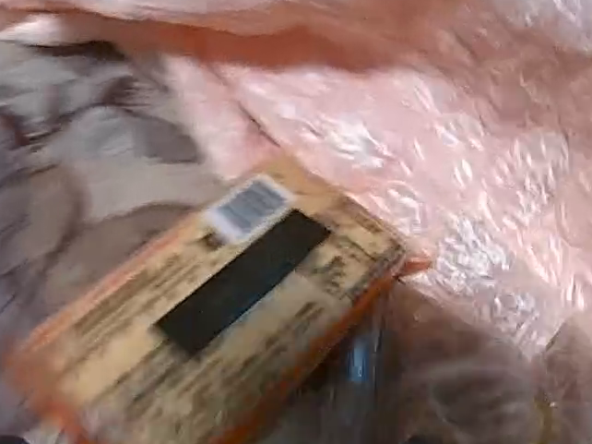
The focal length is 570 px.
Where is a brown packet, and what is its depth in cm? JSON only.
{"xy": [183, 355], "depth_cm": 13.9}
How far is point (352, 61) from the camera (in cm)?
18.5
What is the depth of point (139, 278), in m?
0.151
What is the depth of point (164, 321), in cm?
14.4
